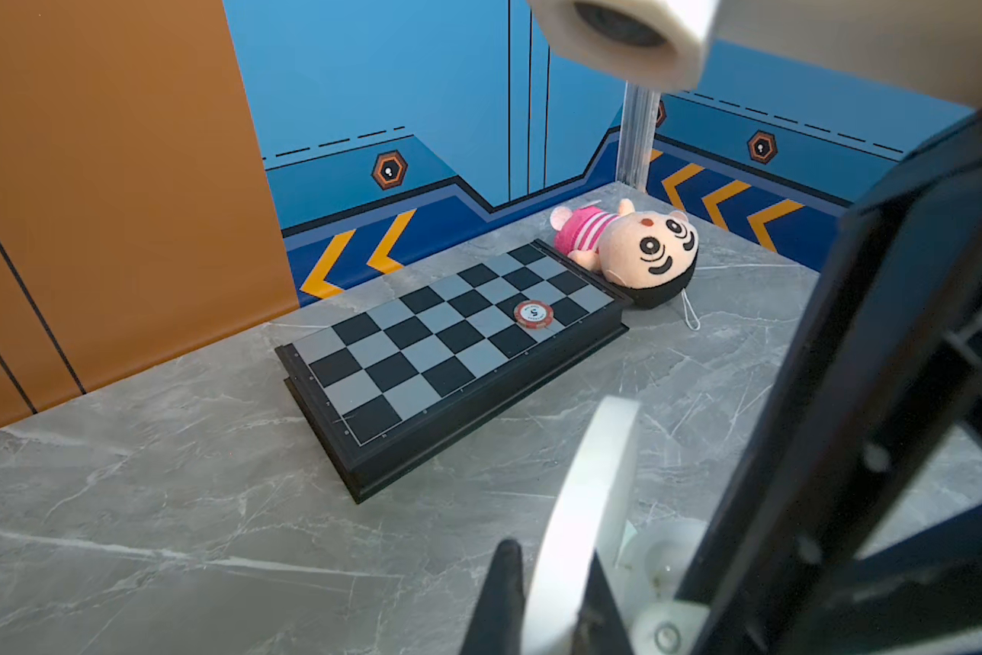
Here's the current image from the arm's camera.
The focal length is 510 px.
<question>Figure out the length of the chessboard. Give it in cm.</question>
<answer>~31.3 cm</answer>
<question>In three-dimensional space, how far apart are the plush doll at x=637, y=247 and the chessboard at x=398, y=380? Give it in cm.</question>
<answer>~28.1 cm</answer>
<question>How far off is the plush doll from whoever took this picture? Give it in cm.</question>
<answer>~56.3 cm</answer>
